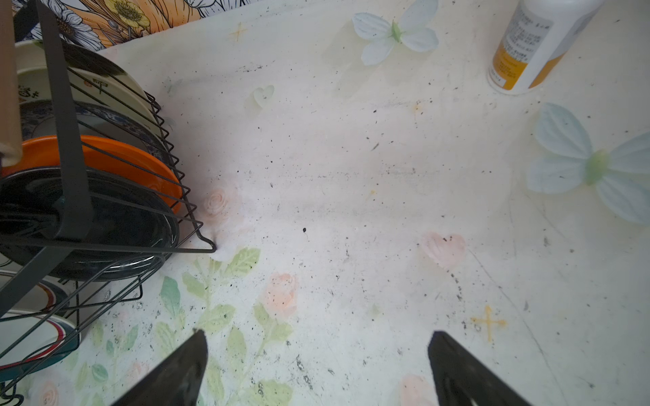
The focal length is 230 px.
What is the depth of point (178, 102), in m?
0.380
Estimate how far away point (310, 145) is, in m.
0.285
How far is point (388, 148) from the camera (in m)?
0.253
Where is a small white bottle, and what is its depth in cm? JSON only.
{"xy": [547, 24], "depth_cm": 16.5}
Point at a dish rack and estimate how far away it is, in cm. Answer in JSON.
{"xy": [75, 219], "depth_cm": 15.2}
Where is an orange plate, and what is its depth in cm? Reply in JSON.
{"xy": [132, 154], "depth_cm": 23.3}
